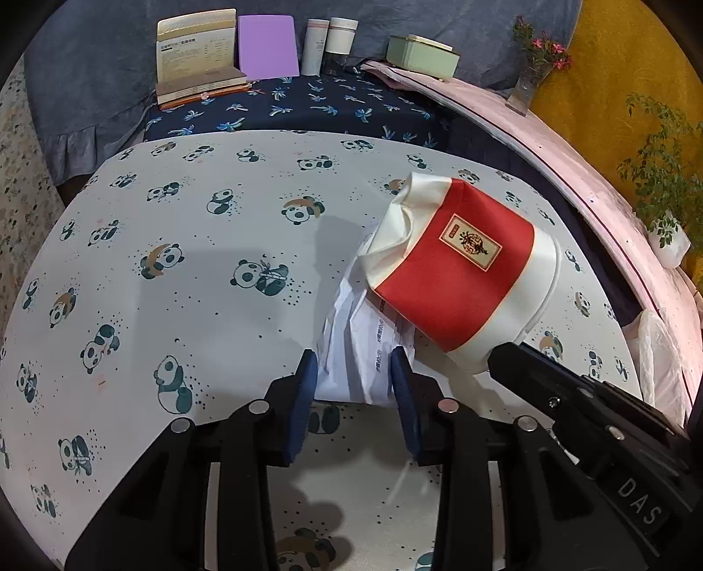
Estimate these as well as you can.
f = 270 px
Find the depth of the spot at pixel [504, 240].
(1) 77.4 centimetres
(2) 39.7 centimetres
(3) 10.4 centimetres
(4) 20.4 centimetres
3

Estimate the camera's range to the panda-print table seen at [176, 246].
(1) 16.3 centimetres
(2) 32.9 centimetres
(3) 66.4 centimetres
1

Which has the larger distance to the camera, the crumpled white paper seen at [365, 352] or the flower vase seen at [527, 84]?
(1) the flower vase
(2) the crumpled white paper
1

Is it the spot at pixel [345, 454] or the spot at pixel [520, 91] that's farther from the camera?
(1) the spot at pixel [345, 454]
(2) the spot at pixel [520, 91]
2

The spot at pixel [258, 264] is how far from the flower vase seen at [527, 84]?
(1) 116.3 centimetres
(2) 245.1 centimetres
1

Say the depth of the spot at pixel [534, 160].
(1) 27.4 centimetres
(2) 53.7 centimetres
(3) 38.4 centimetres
3

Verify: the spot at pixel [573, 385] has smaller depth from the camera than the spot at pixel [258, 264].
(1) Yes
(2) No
1

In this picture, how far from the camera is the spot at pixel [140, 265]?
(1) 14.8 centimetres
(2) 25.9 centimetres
1

